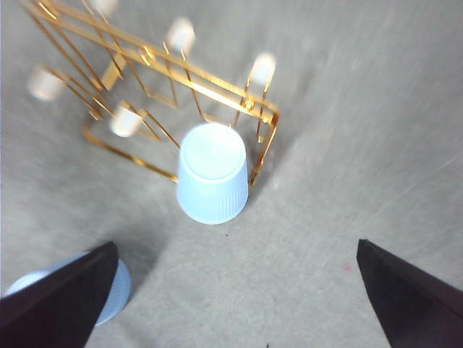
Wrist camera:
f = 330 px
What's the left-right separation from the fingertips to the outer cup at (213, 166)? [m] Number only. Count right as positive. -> -0.021
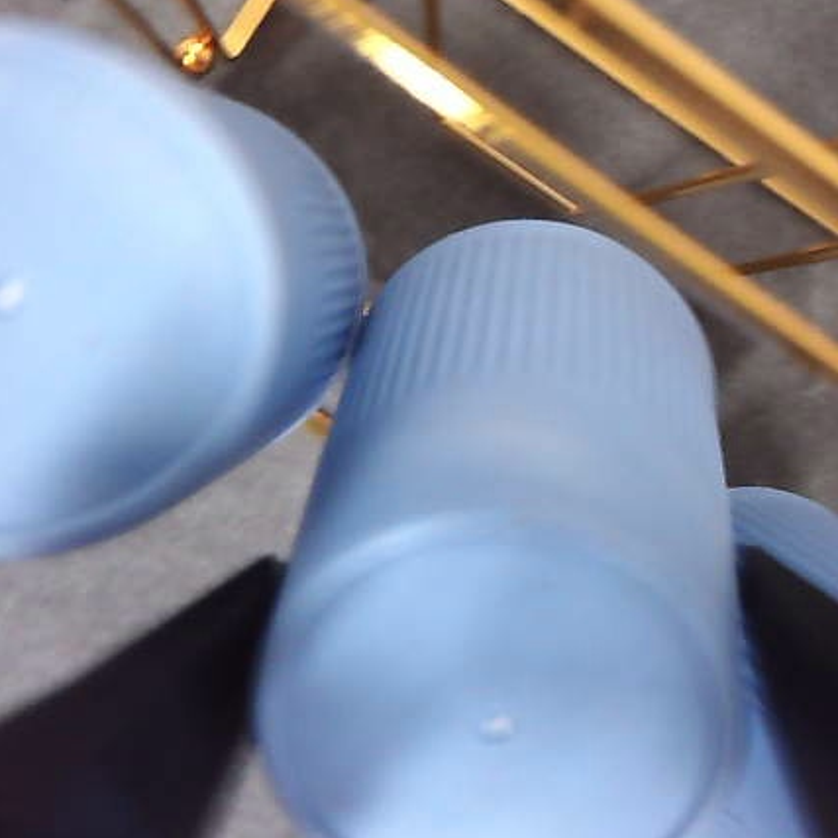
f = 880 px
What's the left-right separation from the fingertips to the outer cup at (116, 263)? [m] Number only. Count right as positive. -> -0.041
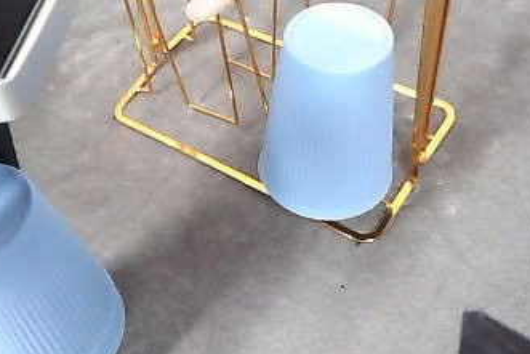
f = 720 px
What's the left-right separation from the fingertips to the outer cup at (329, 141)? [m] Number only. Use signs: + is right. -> 0.071
